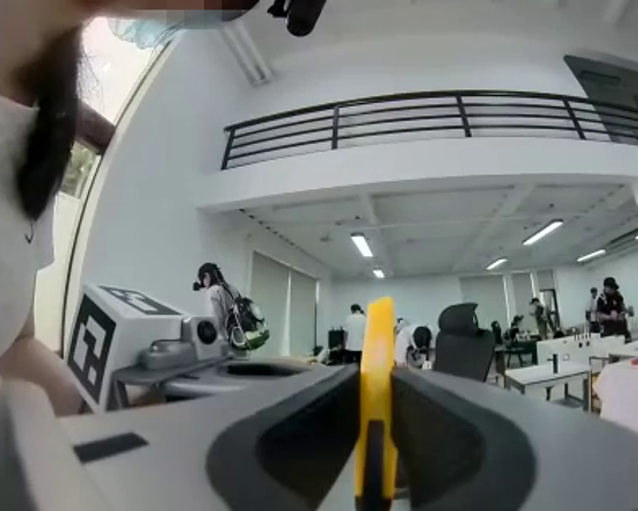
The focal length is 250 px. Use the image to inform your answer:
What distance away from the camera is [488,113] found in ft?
7.167

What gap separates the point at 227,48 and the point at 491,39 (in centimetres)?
397.4

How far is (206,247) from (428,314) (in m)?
4.258

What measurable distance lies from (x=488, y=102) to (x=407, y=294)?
3.948m

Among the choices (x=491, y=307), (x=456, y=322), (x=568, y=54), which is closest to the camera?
(x=456, y=322)

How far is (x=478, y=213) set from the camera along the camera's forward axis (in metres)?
3.068

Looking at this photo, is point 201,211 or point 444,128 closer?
point 444,128

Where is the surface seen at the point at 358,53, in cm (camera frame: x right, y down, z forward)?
(41.3, -299.6, 301.4)

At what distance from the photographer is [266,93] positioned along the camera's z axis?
3415mm

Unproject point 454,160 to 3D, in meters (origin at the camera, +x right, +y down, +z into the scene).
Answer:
(1.256, -0.926, 2.013)

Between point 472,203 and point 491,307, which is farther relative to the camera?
point 491,307

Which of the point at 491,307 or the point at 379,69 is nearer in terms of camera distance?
the point at 379,69

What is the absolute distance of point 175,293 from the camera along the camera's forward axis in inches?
103.04

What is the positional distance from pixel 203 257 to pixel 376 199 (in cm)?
226.5

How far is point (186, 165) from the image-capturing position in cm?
276.5

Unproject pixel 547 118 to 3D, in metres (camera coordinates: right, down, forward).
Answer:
(2.632, -1.710, 1.890)

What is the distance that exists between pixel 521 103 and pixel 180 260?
4.421 m

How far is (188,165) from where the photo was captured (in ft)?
9.157

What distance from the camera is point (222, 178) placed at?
2.973m

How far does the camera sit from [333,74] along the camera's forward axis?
10.057 feet

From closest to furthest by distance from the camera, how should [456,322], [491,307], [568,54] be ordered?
[456,322], [568,54], [491,307]

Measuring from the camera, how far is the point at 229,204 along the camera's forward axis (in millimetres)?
2938

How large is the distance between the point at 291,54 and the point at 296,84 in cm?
67.4
